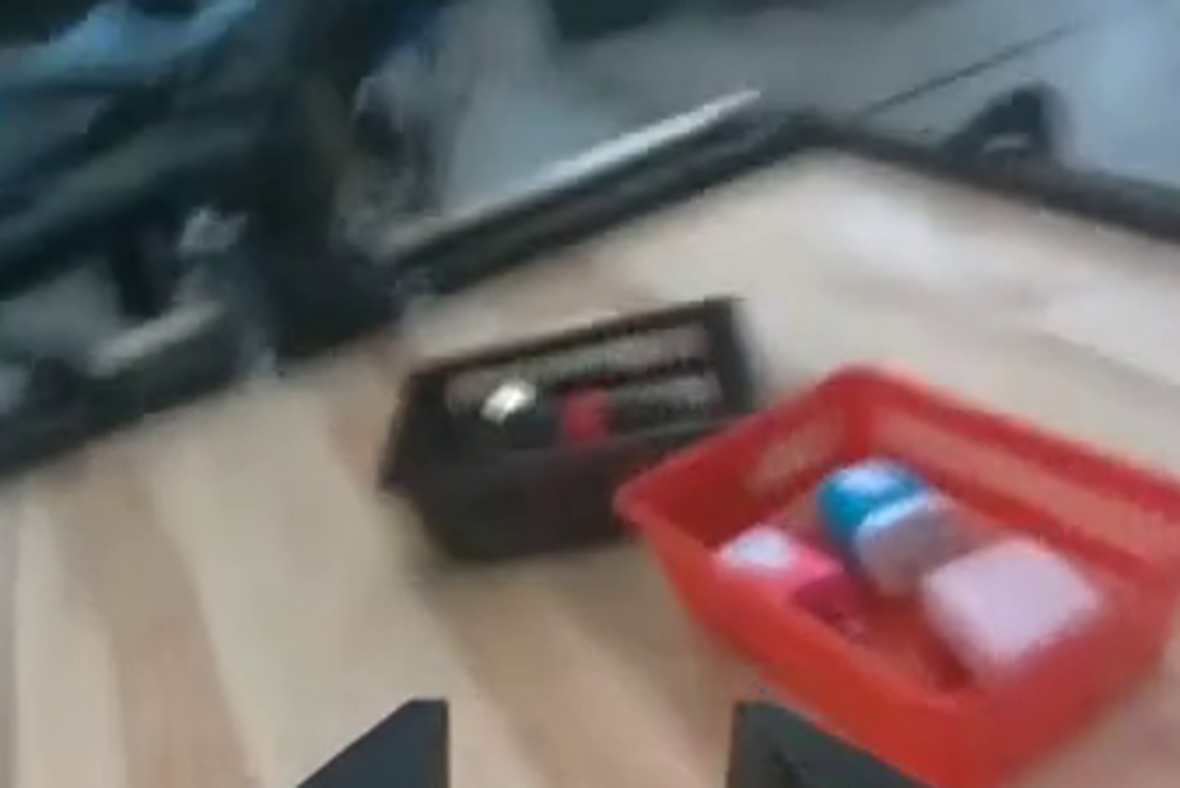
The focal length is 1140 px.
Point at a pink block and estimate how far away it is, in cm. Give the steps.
Pixel: (1006, 604)
Opposite edges: (946, 640), (1070, 560)
Apparent size = sqrt((1070 - 946)^2 + (640 - 560)^2) = 148 px
Physical size: about 4.5 cm
Distance from the camera = focal length * physical size / apparent size = 1140 * 4.5 / 148 = 34.7 cm
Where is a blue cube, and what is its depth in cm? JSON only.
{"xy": [866, 502], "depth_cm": 39.2}
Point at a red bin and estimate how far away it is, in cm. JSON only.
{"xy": [936, 558], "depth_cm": 37.9}
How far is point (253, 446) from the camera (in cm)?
65.1
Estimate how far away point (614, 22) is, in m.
4.167
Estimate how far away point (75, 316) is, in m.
1.042
